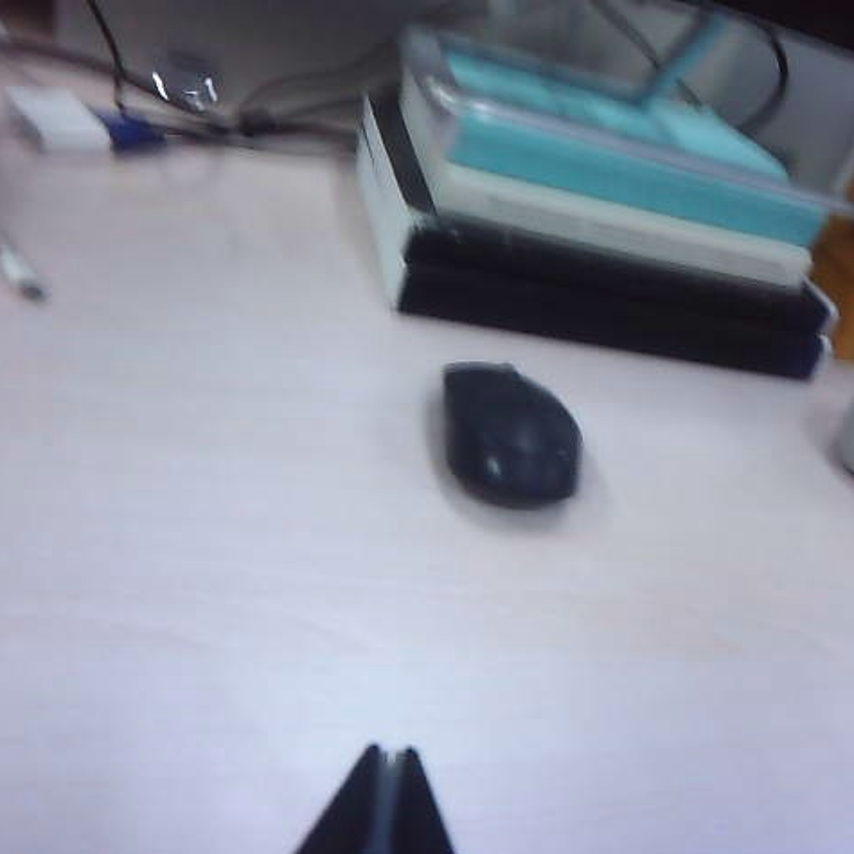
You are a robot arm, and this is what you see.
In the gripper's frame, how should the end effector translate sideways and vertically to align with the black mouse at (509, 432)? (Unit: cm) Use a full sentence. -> To line the gripper up with the black mouse at (509, 432) in its own frame, it should move 2 cm right and 8 cm down.
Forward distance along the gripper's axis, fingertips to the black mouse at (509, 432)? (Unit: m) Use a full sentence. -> Ignoring sideways offset, the black mouse at (509, 432) is ahead of the fingertips along the approach axis by 0.23 m.
